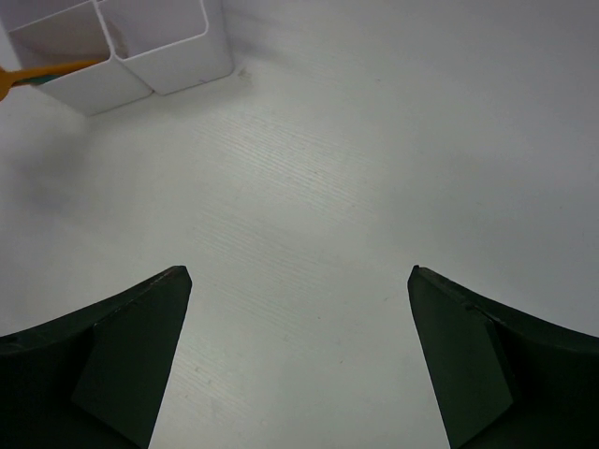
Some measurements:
Question: How far does the camera sit from the tray at pixel (x=173, y=65)? (Unit: cm) Leave out the unit.
Answer: 35.8

Question: Quick one: depth of point (x=492, y=102)? (Unit: cm) Leave out the unit.
Answer: 34.0

Question: distance from camera to point (x=444, y=315)? (Unit: cm) Leave out the unit.
Answer: 11.2

Question: Camera-to-point (x=390, y=145) range? (Unit: cm) Leave out the unit.
Answer: 35.2

Question: Let me know the depth of point (x=255, y=224). (Unit: cm) Leave out the unit.
Answer: 36.4

